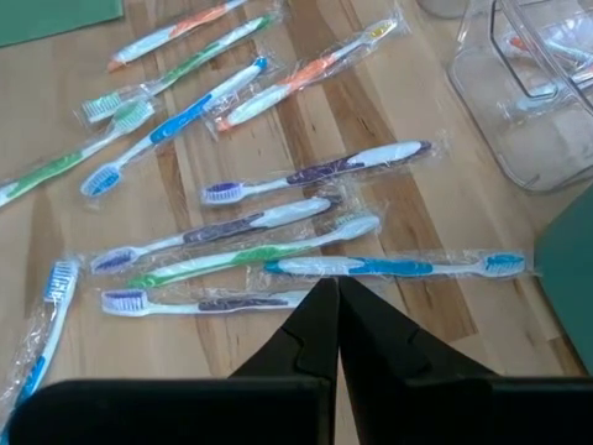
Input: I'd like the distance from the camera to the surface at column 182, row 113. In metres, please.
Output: ~0.326 m
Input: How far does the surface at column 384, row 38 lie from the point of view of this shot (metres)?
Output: ~0.359 m
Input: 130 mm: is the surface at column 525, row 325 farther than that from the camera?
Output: yes
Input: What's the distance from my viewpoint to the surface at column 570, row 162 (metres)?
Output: ~0.314 m
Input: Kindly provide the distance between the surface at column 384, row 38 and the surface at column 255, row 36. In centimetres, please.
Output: ~11.7 cm
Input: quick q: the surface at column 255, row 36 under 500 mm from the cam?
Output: yes
